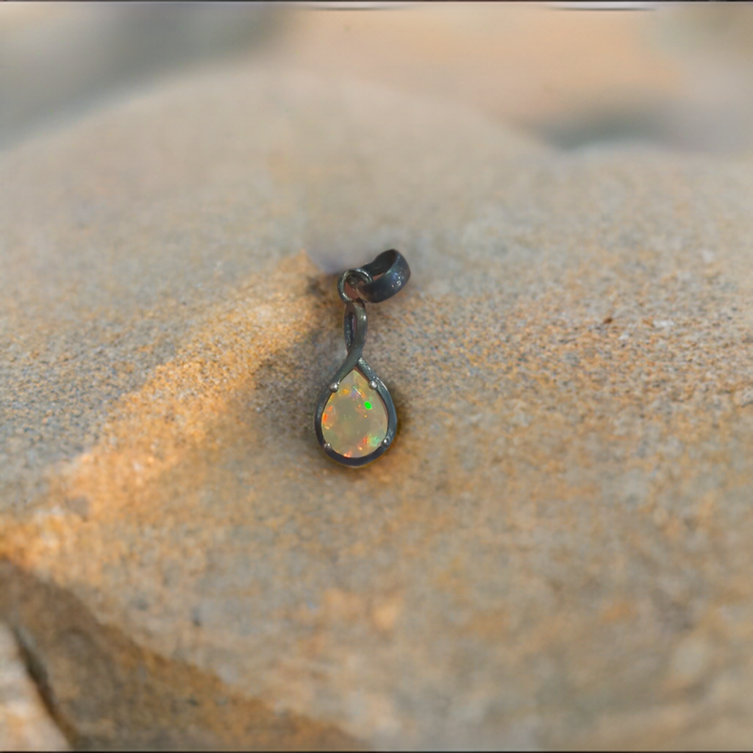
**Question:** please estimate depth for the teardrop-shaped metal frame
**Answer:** Approx. 9.3 cm

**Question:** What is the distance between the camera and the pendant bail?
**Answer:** Approx. 9.6 cm

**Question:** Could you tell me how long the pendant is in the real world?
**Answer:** Approx. 2.2 cm

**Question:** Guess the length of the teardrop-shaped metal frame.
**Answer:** Approx. 1.8 cm

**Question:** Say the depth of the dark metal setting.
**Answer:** Approx. 9.6 cm

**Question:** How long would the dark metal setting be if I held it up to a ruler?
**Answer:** Approx. 2.4 cm

